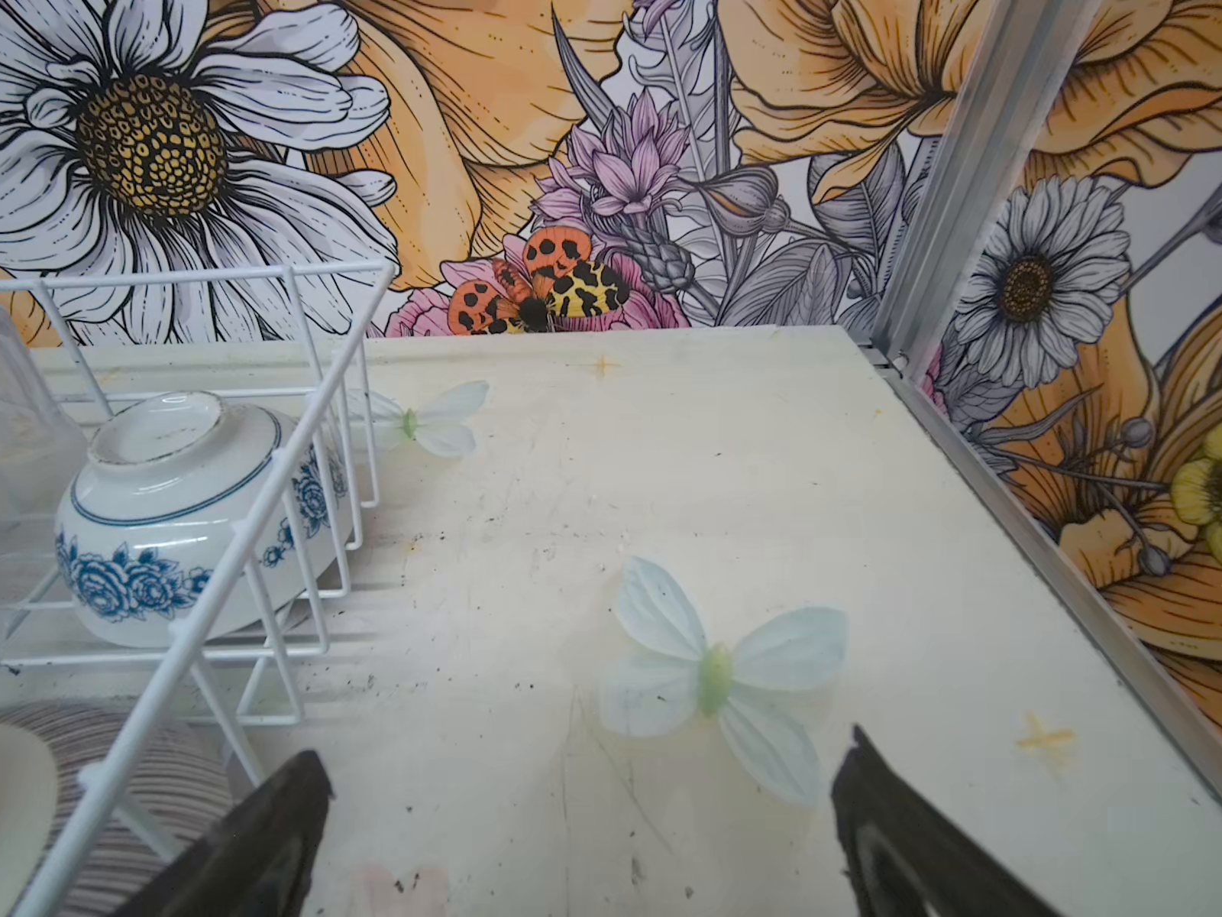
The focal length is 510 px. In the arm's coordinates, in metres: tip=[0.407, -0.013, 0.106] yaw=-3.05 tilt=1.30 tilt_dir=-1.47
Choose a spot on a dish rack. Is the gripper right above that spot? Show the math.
Dish rack: at (92, 813)
Spot straight below the gripper: (582, 908)
Gap right in the picture ≈ -0.082 m
Gap up in the picture ≈ -0.006 m (measured parallel to the ground, though from here the point appears above the landing spot)
Picture right, in the arm's axes = (cos(yaw), sin(yaw)) = (cos(-3.05), sin(-3.05)) = (-0.996, -0.091)
Picture up, in the arm's axes = (-sin(yaw), cos(yaw)) = (0.091, -0.996)
Move = gap right × picture right + gap up × picture up = -0.082 × (-0.996, -0.091) + (-0.006) × (0.091, -0.996) = (0.081, 0.013) m
Goal = tip + move = (0.407, -0.013) + (0.081, 0.013) = (0.488, 0.000) m
Distance to move = √(0.081² + 0.013²) = 0.082 m
Lined up (within 0.02 m)? 0.082 ≥ 0.02, so no
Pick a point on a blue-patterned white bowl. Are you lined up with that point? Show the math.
Blue-patterned white bowl: at (159, 494)
Spot straight below the gripper: (582, 908)
Gap right in the picture ≈ -0.148 m
Gap up in the picture ≈ 0.100 m
Picture right, in the arm's axes = (cos(yaw), sin(yaw)) = (cos(-3.05), sin(-3.05)) = (-0.996, -0.091)
Picture up, in the arm's axes = (-sin(yaw), cos(yaw)) = (0.091, -0.996)
Move = gap right × picture right + gap up × picture up = -0.148 × (-0.996, -0.091) + 0.100 × (0.091, -0.996) = (0.157, -0.086) m
Goal = tip + move = (0.407, -0.013) + (0.157, -0.086) = (0.564, -0.099) m
Distance to move = √(0.157² + (-0.086)²) = 0.179 m
Lined up (within 0.02 m)? 0.179 ≥ 0.02, so no
